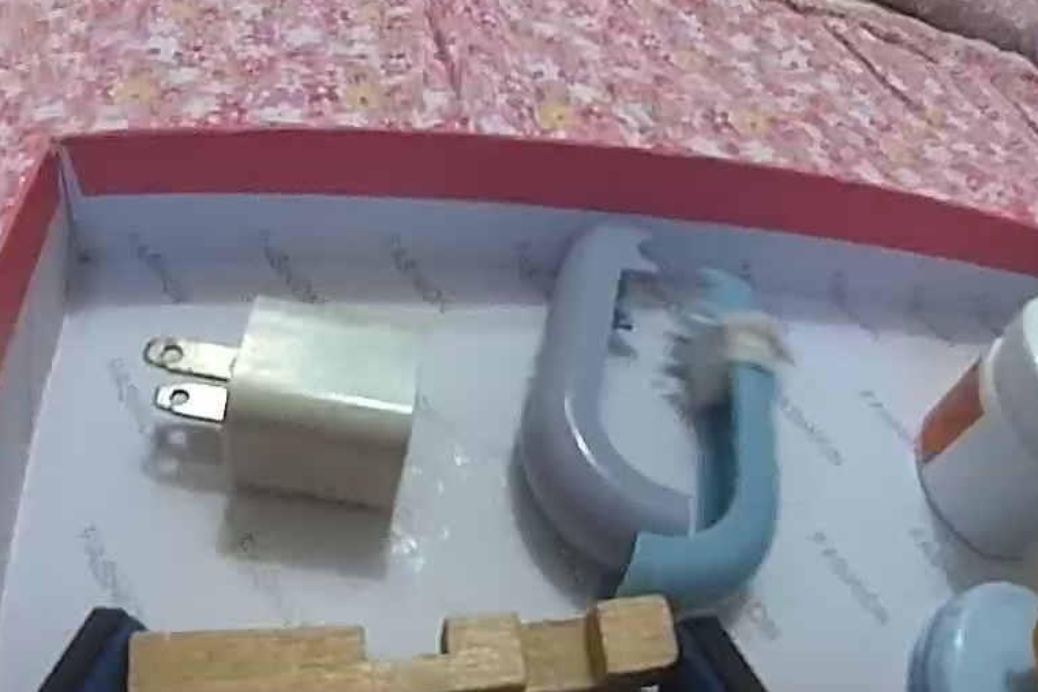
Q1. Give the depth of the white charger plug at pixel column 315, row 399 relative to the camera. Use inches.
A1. Around 4.8 in

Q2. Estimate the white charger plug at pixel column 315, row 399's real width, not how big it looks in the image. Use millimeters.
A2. Around 30 mm

